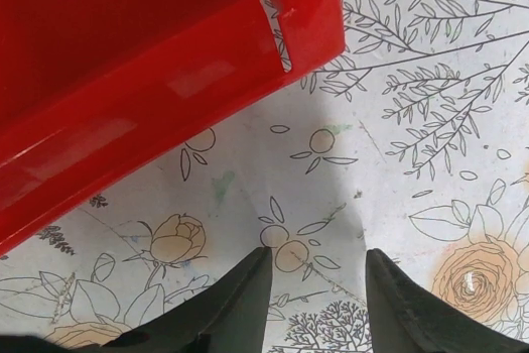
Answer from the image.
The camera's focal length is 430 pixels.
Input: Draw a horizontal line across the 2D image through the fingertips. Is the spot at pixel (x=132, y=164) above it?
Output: Yes.
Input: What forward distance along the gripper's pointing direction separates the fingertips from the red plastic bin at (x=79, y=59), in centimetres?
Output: 2.7 centimetres.
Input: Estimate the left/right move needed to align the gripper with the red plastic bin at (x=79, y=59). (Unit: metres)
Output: Left: 0.067 metres.
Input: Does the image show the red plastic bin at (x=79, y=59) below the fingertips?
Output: No.
